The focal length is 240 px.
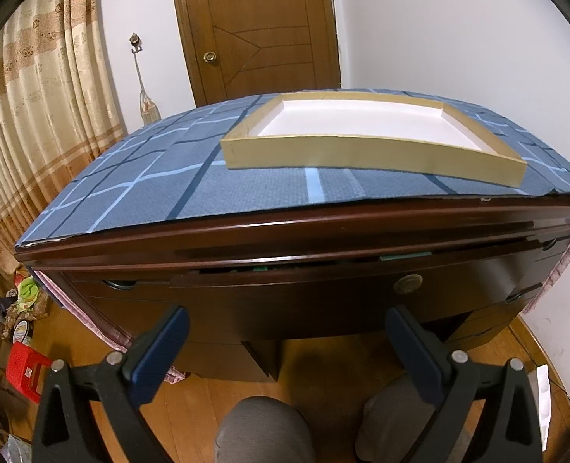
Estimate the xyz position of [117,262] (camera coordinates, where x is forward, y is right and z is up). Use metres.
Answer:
(0.207, -0.180, -0.032)

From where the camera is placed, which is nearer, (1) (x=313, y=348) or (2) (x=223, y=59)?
(1) (x=313, y=348)

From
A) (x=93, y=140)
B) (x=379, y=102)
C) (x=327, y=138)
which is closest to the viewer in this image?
(x=327, y=138)

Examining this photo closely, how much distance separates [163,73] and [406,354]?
168.1cm

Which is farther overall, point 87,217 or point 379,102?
point 379,102

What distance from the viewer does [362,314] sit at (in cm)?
24.2

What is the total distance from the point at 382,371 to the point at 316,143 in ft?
2.734

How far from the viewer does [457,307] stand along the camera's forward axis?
9.53 inches

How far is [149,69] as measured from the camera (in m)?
1.053

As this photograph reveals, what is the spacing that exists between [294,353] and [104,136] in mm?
1558

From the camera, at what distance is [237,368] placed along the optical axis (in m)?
0.558

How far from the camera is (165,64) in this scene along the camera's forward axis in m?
1.071

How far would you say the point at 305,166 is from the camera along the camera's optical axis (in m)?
0.204

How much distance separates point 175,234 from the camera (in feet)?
0.540

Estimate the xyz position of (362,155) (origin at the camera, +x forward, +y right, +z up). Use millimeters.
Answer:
(184, 64, 64)

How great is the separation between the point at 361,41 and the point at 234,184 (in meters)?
1.574

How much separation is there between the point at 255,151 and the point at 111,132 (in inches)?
59.57

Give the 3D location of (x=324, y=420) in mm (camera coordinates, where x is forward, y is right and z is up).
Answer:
(591, 129, -623)

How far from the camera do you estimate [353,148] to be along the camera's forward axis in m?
0.182

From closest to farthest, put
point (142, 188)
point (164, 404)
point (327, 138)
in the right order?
point (327, 138) → point (142, 188) → point (164, 404)

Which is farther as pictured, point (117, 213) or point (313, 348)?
point (313, 348)

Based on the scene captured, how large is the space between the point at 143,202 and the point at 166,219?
2.17 inches

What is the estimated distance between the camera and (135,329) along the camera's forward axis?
1.330 feet
